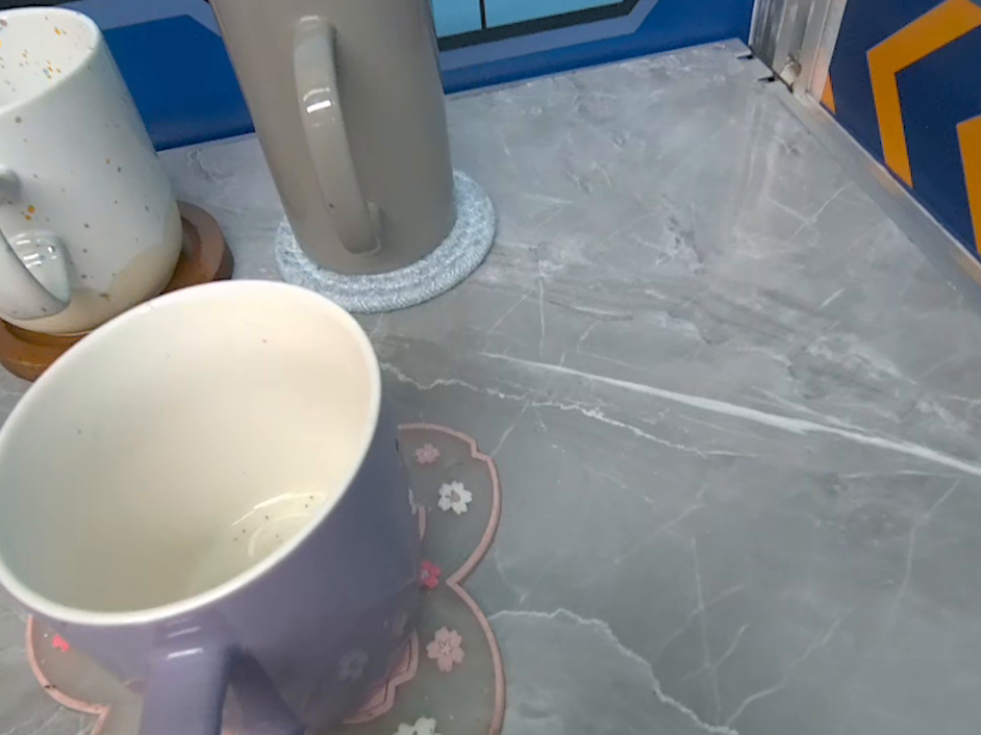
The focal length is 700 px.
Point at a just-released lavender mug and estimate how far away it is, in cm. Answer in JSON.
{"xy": [206, 538], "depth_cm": 22.4}
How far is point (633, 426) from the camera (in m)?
0.254
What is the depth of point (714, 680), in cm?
19.6
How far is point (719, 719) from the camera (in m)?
0.190
